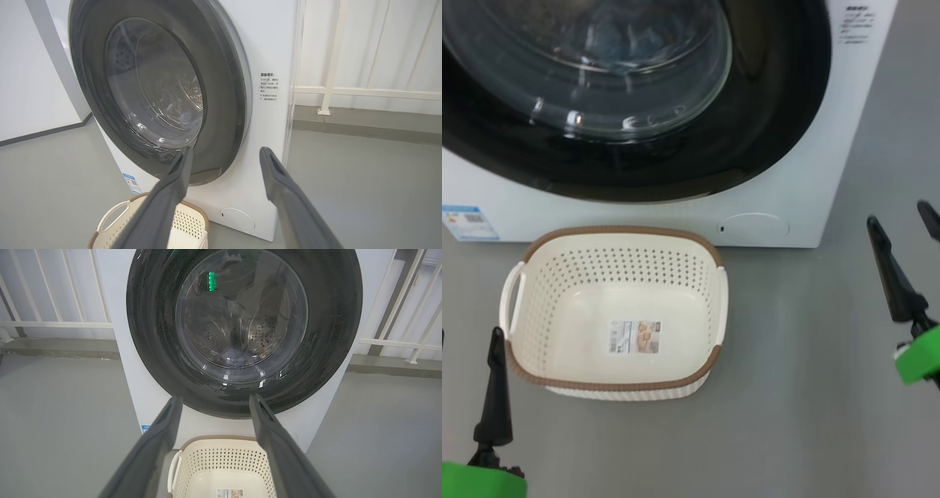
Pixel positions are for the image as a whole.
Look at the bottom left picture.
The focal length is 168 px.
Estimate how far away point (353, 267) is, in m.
0.271
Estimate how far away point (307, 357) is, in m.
0.368
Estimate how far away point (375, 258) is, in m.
0.290
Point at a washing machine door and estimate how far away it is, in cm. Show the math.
Location: (155, 335)
Opposite edges: (131, 334), (355, 334)
Span in pixels = 355 - 131 = 224 px
Physical span: about 44.9 cm
Depth = focal length * physical span / span in pixels = 168 * 44.9 / 224 = 33.7 cm
